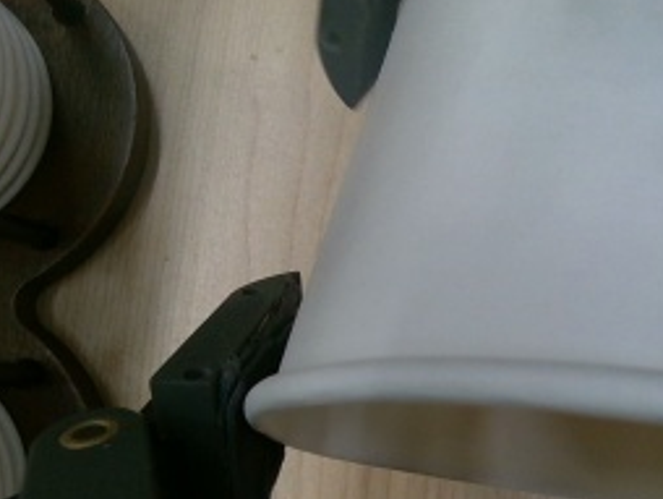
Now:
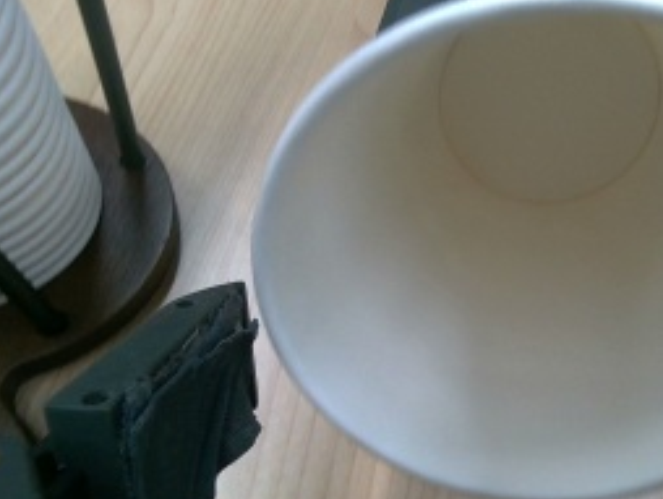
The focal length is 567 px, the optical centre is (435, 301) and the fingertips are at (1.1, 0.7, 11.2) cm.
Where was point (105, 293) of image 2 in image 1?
[89, 190]
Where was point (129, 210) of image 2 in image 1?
[84, 80]
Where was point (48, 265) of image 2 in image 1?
[7, 182]
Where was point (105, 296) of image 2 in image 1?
[90, 193]
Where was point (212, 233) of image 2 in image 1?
[188, 92]
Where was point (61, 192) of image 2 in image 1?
out of view
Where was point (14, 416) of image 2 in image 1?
[40, 336]
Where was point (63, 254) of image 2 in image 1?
[22, 164]
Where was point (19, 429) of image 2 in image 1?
[48, 347]
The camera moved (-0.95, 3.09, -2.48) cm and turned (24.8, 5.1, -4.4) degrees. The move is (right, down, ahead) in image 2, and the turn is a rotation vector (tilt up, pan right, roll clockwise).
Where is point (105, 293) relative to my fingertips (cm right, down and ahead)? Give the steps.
Match in image 1: (89, 190)
Lens distortion: small
Without the rotation = (89, 190) rotated by (-24.8, -5.1, 4.4) degrees = (16, 410)
Shift in y = 410 - 293 = 117 px
Pixels from centre = 410 - 301 = 109 px
Depth = (focal length × move down - pixels from centre × move ahead) / shift = (567 × 3.09 - 109 × (-2.48)) / 117 = (1752.03 - (-270.32)) / 117 = 2022.35 / 117 = 17.3 cm
Right of the camera = (x - centre x) × depth / focal length = (105 - 435) × 17.3 / 567 = -10.1 cm
Down from the camera = (y - centre y) × depth / focal length = (293 - 301) × 17.3 / 567 = -0.2 cm
Offset = (right, down, depth) - fingertips = (-10.1, -0.2, 17.3) - (1.1, 0.7, 11.2) = (-11.2, -0.9, 6.1) cm
Between the fingers? no
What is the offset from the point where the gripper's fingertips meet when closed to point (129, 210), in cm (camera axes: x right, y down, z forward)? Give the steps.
Match in image 1: (84, 80)
Lens distortion: small
Without the rotation = (84, 80) rotated by (-24.8, -5.1, 4.4) degrees = (50, 304)
Shift in y = 304 - 210 = 94 px
Pixels from centre = 304 - 301 = 3 px
Depth = (focal length × move down - pixels from centre × move ahead) / shift = (567 × 3.09 - 3 × (-2.48)) / 94 = (1752.03 - (-7.44)) / 94 = 1759.47 / 94 = 18.7 cm
Right of the camera = (x - centre x) × depth / focal length = (129 - 435) × 18.7 / 567 = -10.1 cm
Down from the camera = (y - centre y) × depth / focal length = (210 - 301) × 18.7 / 567 = -3.0 cm
Offset = (right, down, depth) - fingertips = (-10.1, -3.0, 18.7) - (1.1, 0.7, 11.2) = (-11.2, -3.7, 7.5) cm
Between the fingers? no
